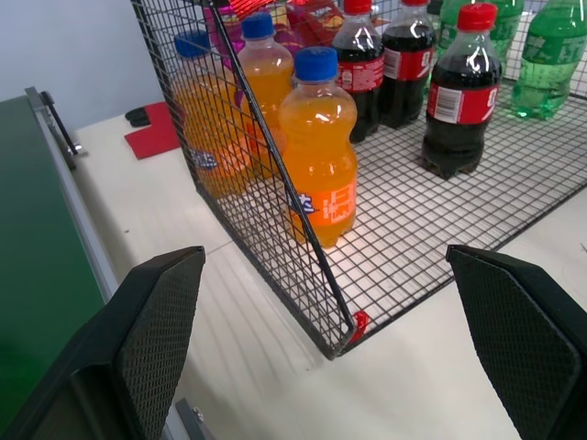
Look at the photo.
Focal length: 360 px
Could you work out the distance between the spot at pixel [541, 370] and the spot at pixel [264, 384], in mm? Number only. 195
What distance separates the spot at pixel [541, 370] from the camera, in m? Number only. 0.065
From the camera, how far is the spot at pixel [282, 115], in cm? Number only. 25.2
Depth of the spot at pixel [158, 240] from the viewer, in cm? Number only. 34.7
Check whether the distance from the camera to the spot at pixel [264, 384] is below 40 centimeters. Yes
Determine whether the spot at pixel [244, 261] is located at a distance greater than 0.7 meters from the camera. No
